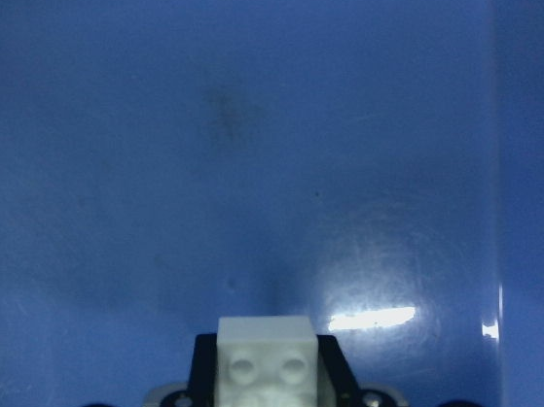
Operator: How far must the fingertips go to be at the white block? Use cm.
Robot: 1.5 centimeters
